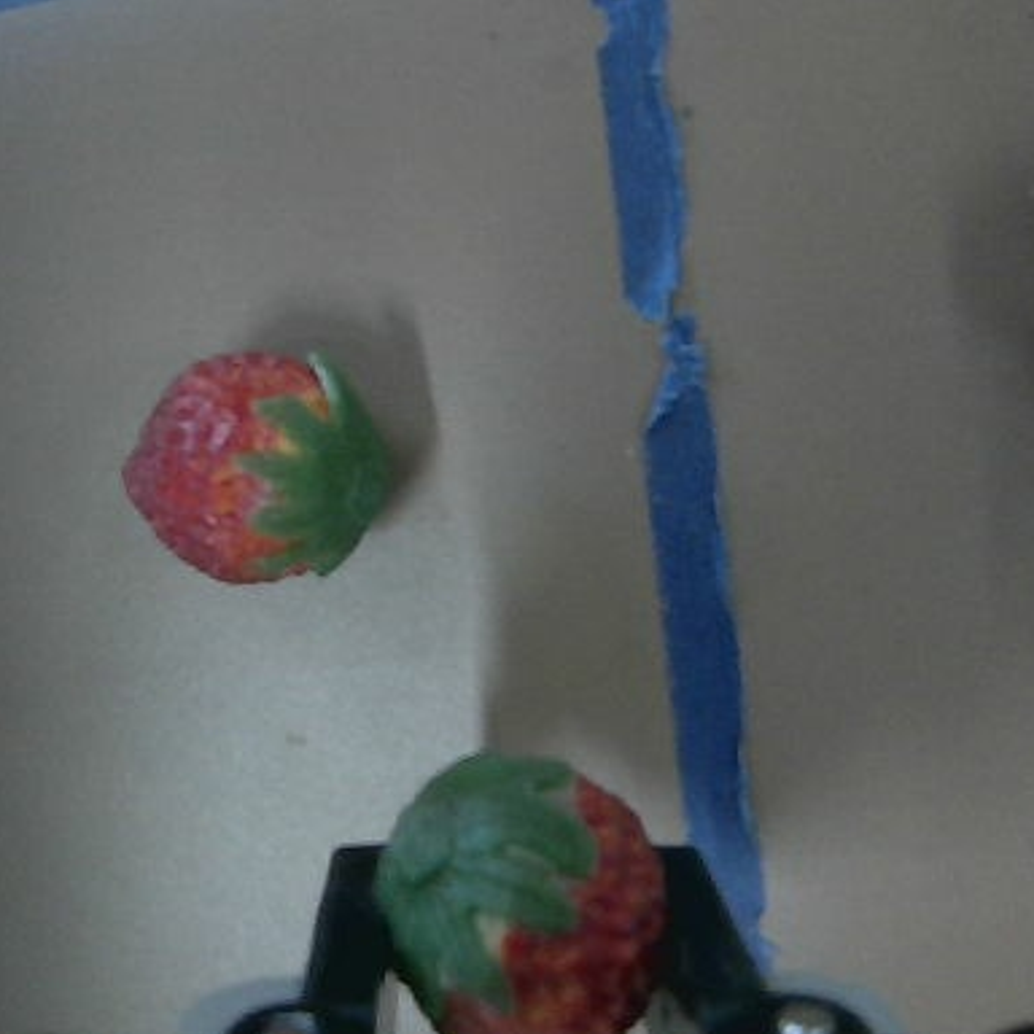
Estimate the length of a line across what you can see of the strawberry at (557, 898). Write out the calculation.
Real size ≈ 2.9 cm
Endpoints: (397, 948), (660, 867)
Size in the image = √((660 − 397)² + (948 − 867)²) = 275 px
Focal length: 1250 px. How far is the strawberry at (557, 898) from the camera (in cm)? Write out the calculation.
Depth = focal length × real size ÷ size in the image = 1250 × 2.9 ÷ 275 = 13.2 cm
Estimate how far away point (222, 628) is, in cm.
18.6
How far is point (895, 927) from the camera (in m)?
0.168
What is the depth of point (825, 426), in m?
0.164
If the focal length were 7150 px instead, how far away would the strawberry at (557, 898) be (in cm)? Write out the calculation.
Depth = focal length × real size ÷ size in the image = 7150 × 2.9 ÷ 275 = 75.4 cm
